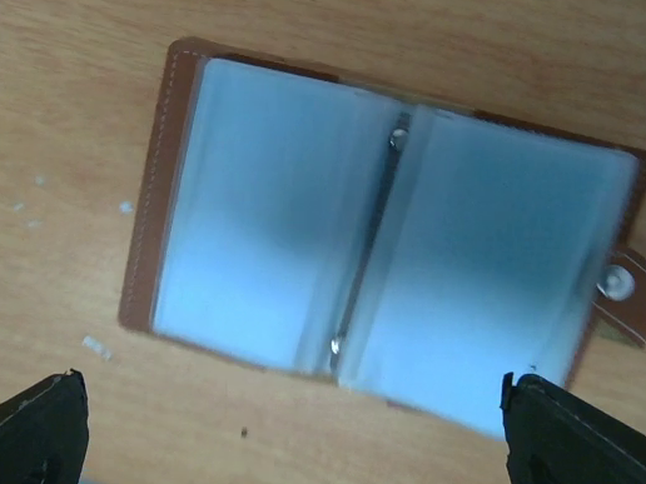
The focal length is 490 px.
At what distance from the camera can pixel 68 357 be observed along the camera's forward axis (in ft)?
0.602

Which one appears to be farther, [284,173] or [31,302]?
[31,302]

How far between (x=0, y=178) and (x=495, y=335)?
18.1 cm

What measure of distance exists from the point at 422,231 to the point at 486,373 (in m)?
0.051

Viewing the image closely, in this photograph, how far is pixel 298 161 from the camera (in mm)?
156

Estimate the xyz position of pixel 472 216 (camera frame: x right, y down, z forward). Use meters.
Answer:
(0.045, -0.008, 0.151)

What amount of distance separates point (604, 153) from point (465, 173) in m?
0.040

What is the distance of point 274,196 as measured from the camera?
0.159 m

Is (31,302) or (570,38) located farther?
(31,302)

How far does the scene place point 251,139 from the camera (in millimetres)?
156

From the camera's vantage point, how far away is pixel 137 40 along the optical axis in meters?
0.161

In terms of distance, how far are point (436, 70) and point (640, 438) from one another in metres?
0.121

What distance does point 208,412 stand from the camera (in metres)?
0.185

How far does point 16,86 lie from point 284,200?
4.14 inches

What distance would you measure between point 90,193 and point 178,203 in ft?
0.118

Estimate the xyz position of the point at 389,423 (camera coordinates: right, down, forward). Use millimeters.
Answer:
(24, 66, 182)

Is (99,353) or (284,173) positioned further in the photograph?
(99,353)

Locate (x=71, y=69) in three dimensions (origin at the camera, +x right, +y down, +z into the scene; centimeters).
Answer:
(-8.7, -6.0, 16.3)

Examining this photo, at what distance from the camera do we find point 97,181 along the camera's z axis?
0.559 ft

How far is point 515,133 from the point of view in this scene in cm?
14.8

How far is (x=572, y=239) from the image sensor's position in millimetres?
150
